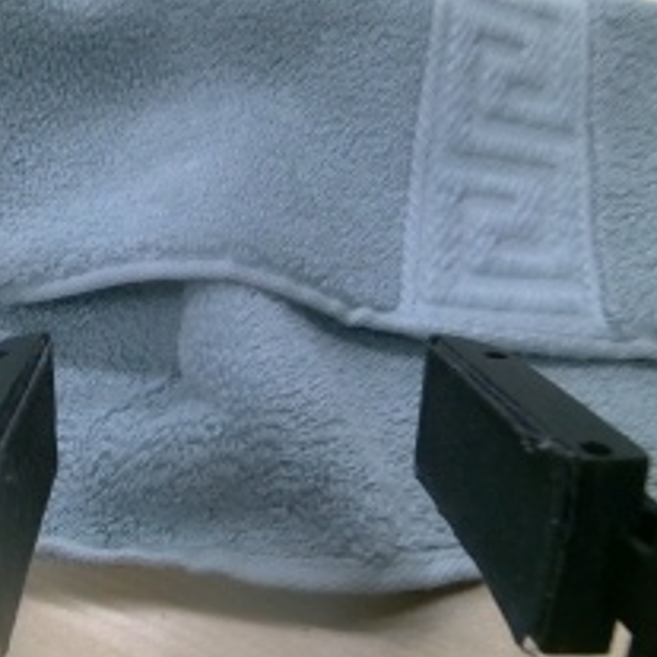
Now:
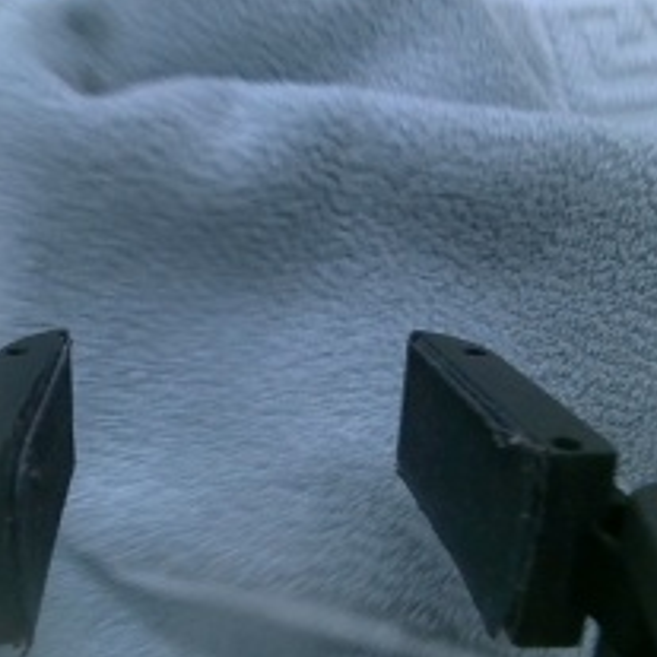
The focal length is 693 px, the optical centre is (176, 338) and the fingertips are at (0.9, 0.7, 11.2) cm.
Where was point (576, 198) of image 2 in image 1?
[327, 8]
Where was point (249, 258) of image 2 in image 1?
[109, 79]
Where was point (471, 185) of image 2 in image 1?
[257, 6]
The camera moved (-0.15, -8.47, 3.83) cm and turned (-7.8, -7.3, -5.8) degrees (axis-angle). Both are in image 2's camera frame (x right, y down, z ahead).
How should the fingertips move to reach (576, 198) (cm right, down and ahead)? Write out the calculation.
In image 1: (327, 8)
Lens distortion: small
Without the rotation = (327, 8) rotated by (7.8, 7.3, 5.8) degrees = (482, -110)
Shift in y = -110 - 198 = -308 px
Pixels from centre = -110 - 338 = -448 px
Depth = (focal length · move down - pixels from centre · move ahead) / shift = (693 · (-8.47) - (-448) · 3.83) / (-308) = (-5869.71 - (-1715.84)) / (-308) = -4153.87 / (-308) = 13.5 cm
Right of the camera = (x - centre x) · depth / focal length = (576 - 176) · 13.5 / 693 = 7.8 cm
Down from the camera = (y - centre y) · depth / focal length = (198 - 338) · 13.5 / 693 = -2.7 cm
From the fingertips = (right, down, depth) - fingertips = (7.8, -2.7, 13.5) - (0.9, 0.7, 11.2) = (6.9, -3.4, 2.3) cm
Is that point where the fingertips would close? no
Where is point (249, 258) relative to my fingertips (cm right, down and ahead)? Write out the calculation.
In image 1: (109, 79)
Lens distortion: small
Without the rotation = (109, 79) rotated by (7.8, 7.3, 5.8) degrees = (229, -36)
Shift in y = -36 - 258 = -294 px
Pixels from centre = -36 - 338 = -374 px
Depth = (focal length · move down - pixels from centre · move ahead) / shift = (693 · (-8.47) - (-374) · 3.83) / (-294) = (-5869.71 - (-1432.42)) / (-294) = -4437.29 / (-294) = 15.1 cm
Right of the camera = (x - centre x) · depth / focal length = (249 - 176) · 15.1 / 693 = 1.6 cm
Down from the camera = (y - centre y) · depth / focal length = (258 - 338) · 15.1 / 693 = -1.7 cm
From the fingertips = (right, down, depth) - fingertips = (1.6, -1.7, 15.1) - (0.9, 0.7, 11.2) = (0.7, -2.4, 3.9) cm
Is that point where the fingertips would close? no
